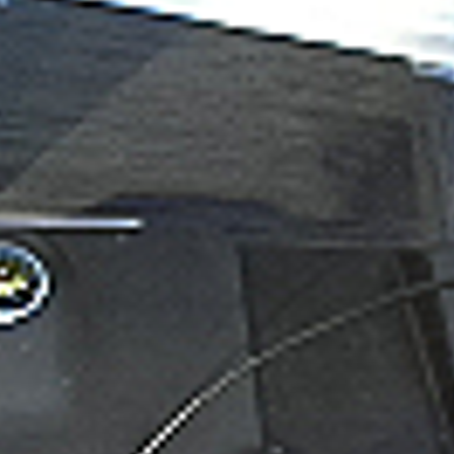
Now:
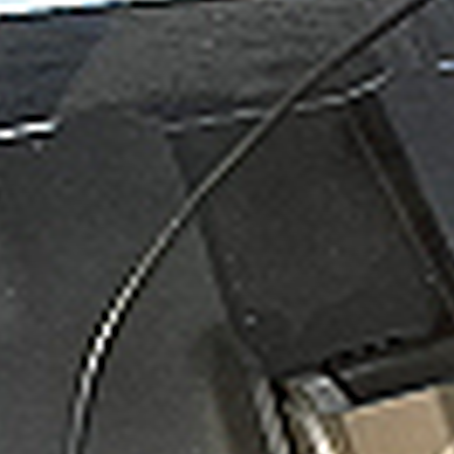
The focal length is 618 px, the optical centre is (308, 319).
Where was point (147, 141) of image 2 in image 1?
[222, 255]
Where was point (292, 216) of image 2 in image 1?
[332, 353]
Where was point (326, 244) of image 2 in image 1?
[358, 387]
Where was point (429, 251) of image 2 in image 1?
[449, 415]
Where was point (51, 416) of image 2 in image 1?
out of view
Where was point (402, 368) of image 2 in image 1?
out of view
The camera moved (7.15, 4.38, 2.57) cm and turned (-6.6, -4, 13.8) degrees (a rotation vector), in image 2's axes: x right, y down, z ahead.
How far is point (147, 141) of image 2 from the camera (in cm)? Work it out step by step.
Match in image 1: (222, 255)
Lens distortion: small
Without the rotation = (222, 255) rotated by (6.6, 4, -13.8) degrees = (243, 201)
Shift in x = 243 - 147 = 96 px
Pixels from centre = 243 - 308 = -65 px
Depth = (focal length * move right - pixels from centre * move ahead) / shift = (618 * 7.15 - (-65) * 2.57) / 96 = (4418.7 - (-167.05)) / 96 = 4585.75 / 96 = 47.8 cm
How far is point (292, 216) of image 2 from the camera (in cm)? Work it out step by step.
Match in image 1: (332, 353)
Lens distortion: small
Without the rotation = (332, 353) rotated by (6.6, 4, -13.8) degrees = (374, 270)
Shift in x = 374 - 292 = 82 px
Pixels from centre = 374 - 308 = 66 px
Depth = (focal length * move right - pixels from centre * move ahead) / shift = (618 * 7.15 - 66 * 2.57) / 82 = (4418.7 - 169.62) / 82 = 4249.08 / 82 = 51.8 cm
